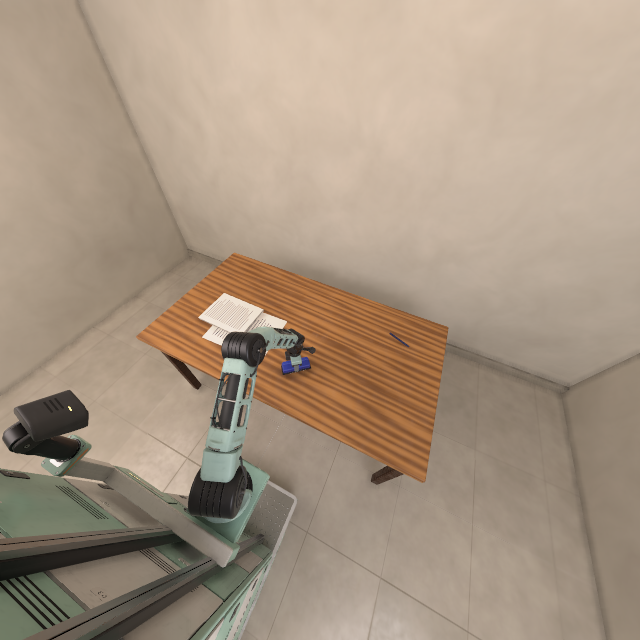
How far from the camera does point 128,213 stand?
2.18 metres

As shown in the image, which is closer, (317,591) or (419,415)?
(419,415)

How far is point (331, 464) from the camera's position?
5.371ft

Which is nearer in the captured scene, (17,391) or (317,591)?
(317,591)

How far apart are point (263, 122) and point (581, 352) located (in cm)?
269.2

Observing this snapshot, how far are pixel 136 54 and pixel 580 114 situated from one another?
2.51 metres

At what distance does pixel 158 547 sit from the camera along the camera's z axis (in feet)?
1.88

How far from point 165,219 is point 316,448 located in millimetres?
2642

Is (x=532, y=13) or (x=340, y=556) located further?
(x=340, y=556)

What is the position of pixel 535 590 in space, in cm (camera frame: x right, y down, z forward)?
(117.0, 146.8, 131.0)

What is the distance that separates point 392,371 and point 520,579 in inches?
54.00

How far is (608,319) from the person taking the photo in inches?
59.04

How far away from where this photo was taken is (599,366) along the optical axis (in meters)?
1.74

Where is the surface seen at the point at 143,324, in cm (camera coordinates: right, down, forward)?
(-167.3, 4.3, 228.7)

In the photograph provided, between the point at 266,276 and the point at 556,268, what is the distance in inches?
70.52

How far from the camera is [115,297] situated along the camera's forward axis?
233.2 cm

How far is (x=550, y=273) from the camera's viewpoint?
1.46 metres

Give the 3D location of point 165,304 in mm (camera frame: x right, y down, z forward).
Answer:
(-1571, -158, 2453)

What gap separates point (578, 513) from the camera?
60.23 inches

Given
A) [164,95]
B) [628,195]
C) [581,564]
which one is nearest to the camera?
[628,195]

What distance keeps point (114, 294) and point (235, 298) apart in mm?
1646

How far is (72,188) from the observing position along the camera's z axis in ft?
5.84

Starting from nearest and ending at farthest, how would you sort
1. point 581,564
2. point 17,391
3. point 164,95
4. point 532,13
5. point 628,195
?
point 532,13
point 628,195
point 581,564
point 164,95
point 17,391
